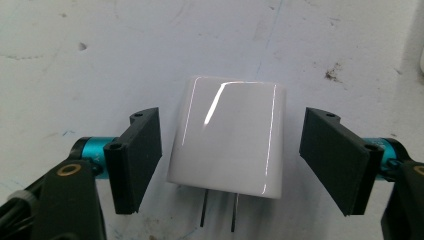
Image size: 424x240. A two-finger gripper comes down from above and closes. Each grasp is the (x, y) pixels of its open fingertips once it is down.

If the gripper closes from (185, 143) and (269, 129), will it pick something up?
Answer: No

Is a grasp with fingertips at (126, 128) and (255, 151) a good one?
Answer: No

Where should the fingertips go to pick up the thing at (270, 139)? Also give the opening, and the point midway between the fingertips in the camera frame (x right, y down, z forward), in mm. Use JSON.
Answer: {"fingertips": [[162, 132], [298, 149]], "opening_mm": 70, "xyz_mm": [8, 11, 111]}

